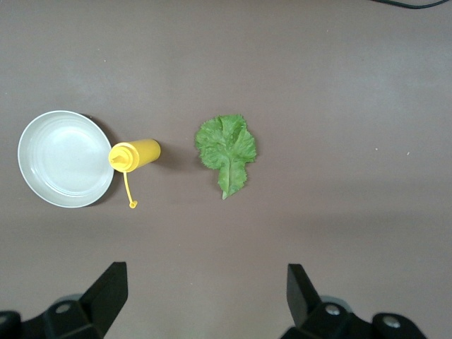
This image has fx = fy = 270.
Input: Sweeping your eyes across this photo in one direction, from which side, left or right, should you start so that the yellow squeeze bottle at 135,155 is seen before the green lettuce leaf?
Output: left
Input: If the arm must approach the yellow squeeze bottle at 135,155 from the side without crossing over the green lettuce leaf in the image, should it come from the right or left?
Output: left
